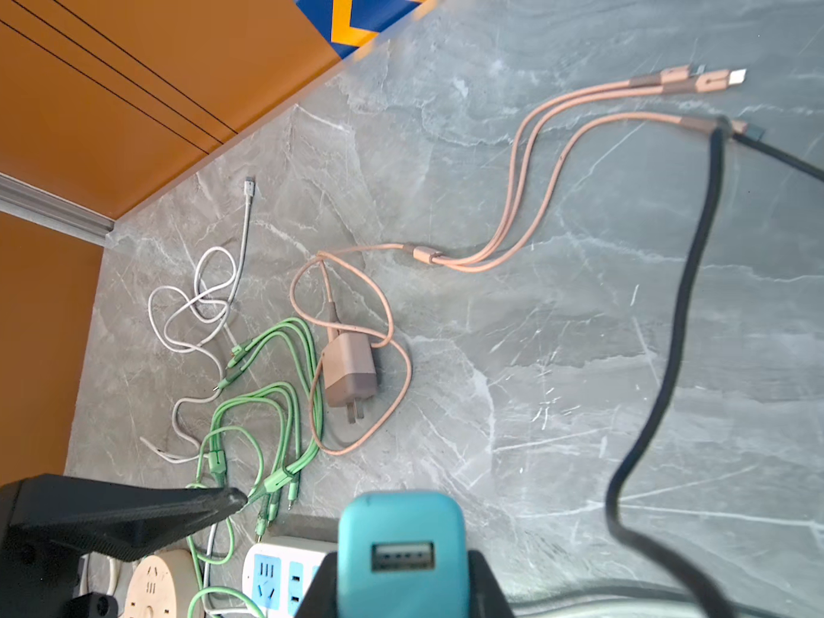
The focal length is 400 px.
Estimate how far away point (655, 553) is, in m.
0.204
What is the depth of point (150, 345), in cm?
55.5
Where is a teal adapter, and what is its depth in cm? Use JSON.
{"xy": [401, 549], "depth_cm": 7.8}
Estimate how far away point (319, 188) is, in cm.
41.4
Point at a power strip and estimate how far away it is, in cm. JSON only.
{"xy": [283, 561], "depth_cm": 30.6}
